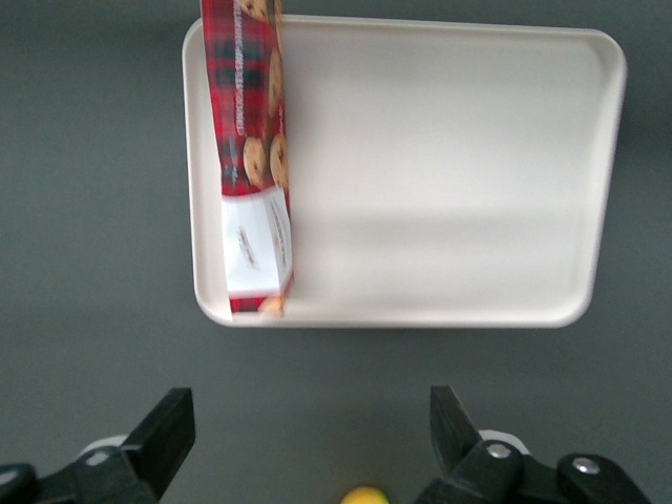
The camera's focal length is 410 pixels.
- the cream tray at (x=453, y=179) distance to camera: 36.3 centimetres
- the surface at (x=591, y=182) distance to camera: 37.1 centimetres
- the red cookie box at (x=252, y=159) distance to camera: 29.7 centimetres
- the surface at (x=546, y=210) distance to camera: 37.5 centimetres
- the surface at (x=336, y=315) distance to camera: 38.8 centimetres
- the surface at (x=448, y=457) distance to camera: 12.2 centimetres
